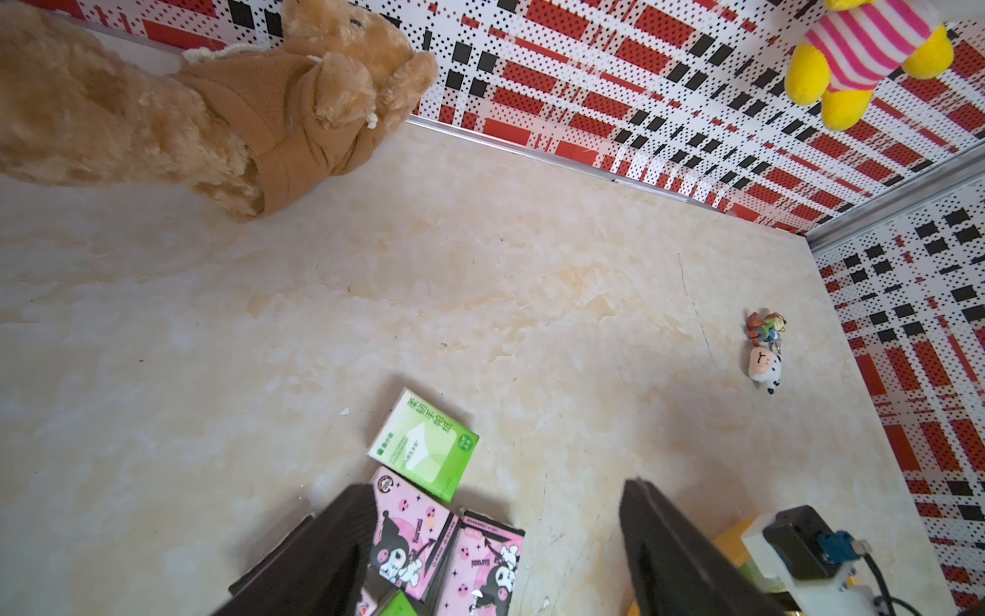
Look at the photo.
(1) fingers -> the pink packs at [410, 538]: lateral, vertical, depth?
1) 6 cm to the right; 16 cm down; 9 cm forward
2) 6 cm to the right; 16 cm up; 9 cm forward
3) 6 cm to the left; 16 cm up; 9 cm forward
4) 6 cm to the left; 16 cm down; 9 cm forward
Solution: 4)
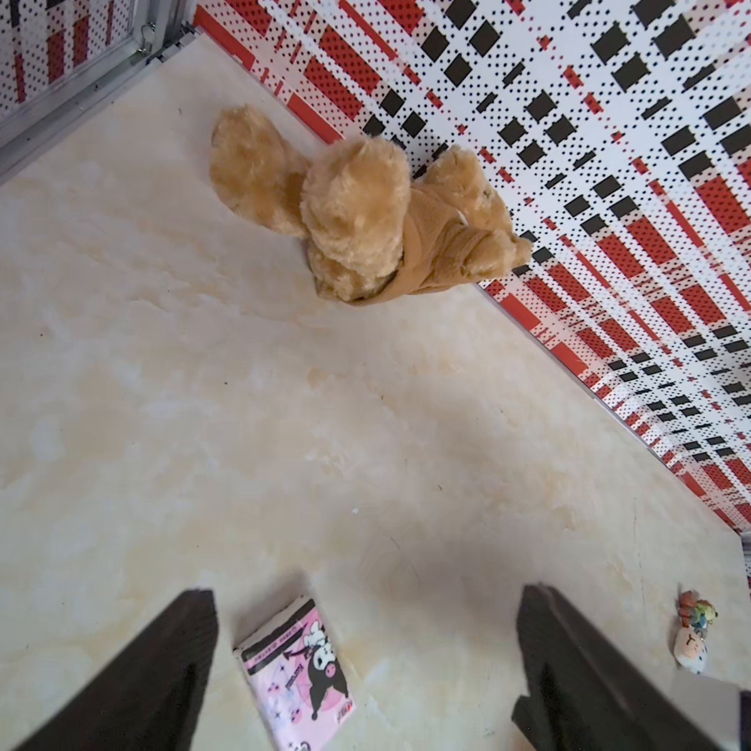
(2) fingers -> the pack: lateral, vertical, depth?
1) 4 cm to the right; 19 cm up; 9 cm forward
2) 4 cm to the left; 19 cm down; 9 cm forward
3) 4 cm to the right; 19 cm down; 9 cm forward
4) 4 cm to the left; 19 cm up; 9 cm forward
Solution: 2)
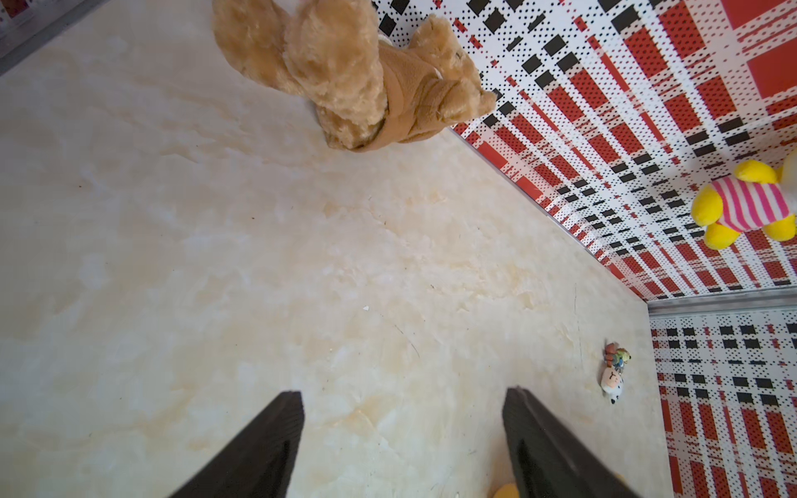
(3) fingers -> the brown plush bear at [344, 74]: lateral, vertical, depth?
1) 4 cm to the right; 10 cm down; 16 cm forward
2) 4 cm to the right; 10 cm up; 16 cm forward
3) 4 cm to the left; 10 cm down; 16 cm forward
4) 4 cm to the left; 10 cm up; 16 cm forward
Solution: 4)
